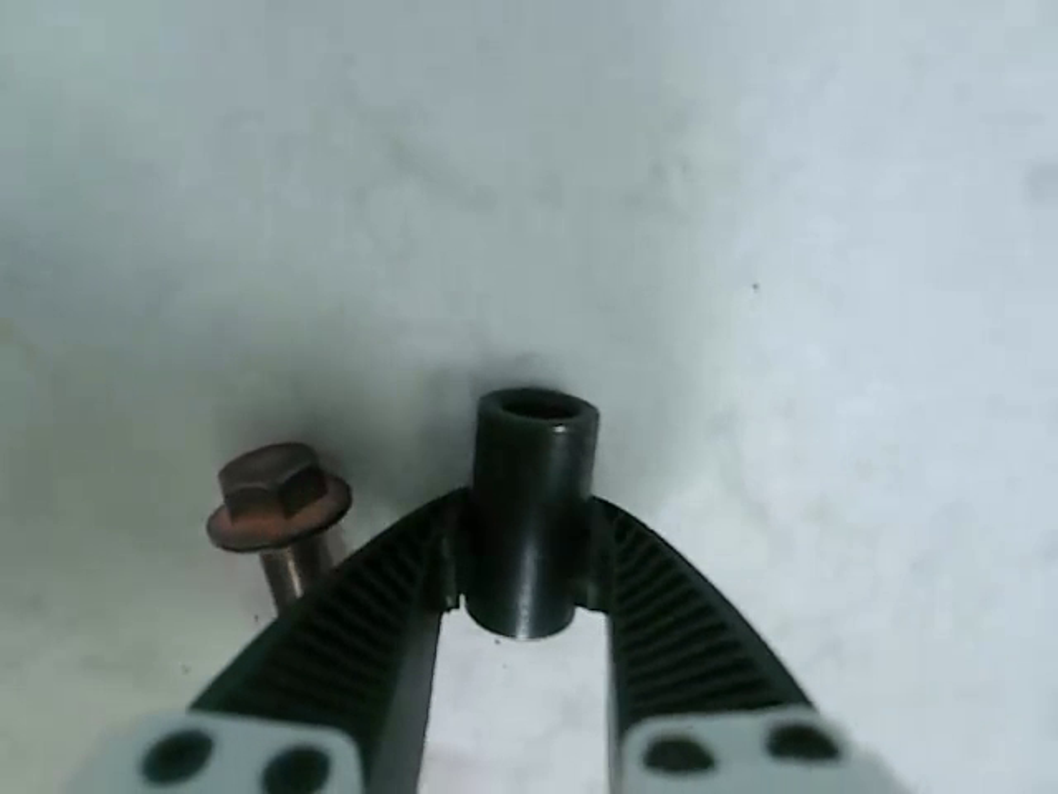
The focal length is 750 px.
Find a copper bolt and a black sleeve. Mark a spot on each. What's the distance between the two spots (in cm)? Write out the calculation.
Copper bolt: pixel (280, 505), depth ≈ 11.6 cm
Black sleeve: pixel (529, 505), depth ≈ 11.3 cm
Difference in the image plane ≈ 3.8 cm
Depth difference = 11.6 - 11.3 = 0.3 cm
Total distance = √(difference in the image plane² + depth difference²) = √(3.8² + 0.3²) = 3.8 cm
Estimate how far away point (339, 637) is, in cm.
9.2
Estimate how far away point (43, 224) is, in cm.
11.3
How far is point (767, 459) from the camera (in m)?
0.130
